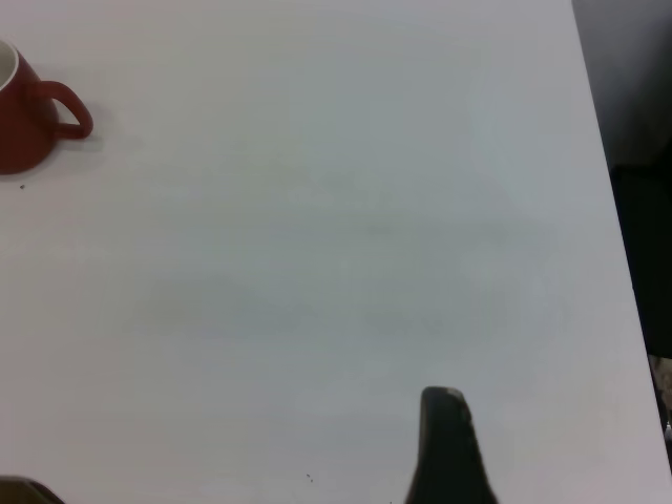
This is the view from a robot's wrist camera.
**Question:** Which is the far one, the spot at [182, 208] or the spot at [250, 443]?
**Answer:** Comparing the spot at [250, 443] and the spot at [182, 208], the more distant object is the spot at [182, 208].

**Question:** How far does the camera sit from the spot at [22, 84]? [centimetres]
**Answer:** The depth of the spot at [22, 84] is 51.3 cm.

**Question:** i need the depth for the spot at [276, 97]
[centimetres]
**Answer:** The estimated depth of the spot at [276, 97] from the camera is 62.1 cm.

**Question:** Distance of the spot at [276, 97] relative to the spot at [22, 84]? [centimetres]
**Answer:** The spot at [22, 84] and the spot at [276, 97] sit about 22.1 cm from each other.

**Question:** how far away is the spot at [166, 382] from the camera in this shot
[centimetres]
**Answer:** The estimated depth of the spot at [166, 382] from the camera is 48.5 cm.

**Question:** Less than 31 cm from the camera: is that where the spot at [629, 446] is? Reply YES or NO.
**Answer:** NO.

